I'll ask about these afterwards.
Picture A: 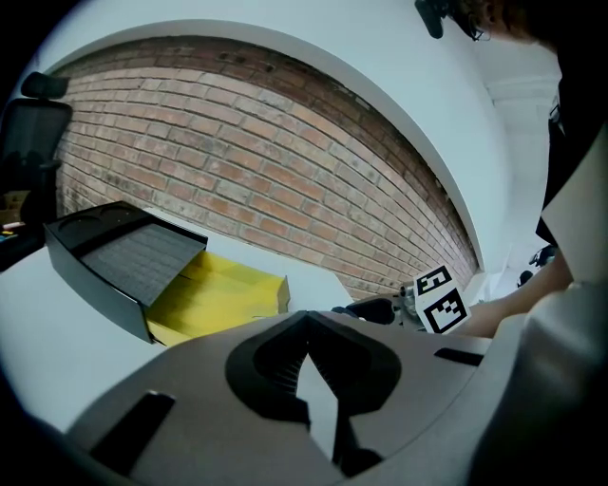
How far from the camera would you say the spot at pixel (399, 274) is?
about 77.5 cm
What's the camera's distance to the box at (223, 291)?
about 25.6 cm
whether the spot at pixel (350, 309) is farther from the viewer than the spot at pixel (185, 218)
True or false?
false
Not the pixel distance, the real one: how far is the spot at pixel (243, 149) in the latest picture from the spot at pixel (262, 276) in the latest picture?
about 40.8 cm
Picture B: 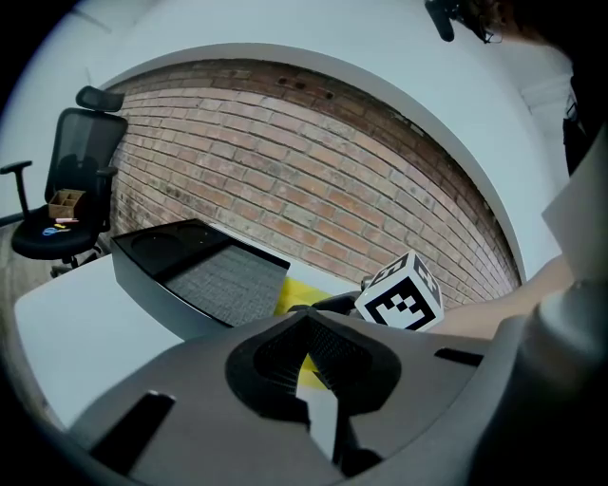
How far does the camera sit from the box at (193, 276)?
about 16.7 cm
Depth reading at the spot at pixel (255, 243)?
about 52.3 cm
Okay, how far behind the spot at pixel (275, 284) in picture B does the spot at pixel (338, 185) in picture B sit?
about 23.5 cm
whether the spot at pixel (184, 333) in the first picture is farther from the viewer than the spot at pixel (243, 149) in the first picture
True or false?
false
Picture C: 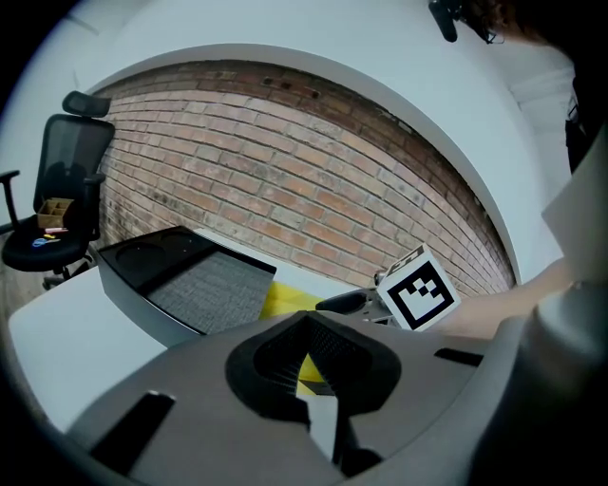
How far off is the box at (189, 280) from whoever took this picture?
about 17.7 cm
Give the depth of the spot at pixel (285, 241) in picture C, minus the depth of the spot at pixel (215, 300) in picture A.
29.6 cm
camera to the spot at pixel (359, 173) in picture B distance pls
about 46.4 cm
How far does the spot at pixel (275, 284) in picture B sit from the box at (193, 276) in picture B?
about 12.9 cm
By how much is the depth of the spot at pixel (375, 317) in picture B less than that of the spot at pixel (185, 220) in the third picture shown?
36.4 cm
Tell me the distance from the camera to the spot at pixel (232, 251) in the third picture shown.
about 29.4 cm
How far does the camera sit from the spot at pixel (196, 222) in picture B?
about 27.4 cm
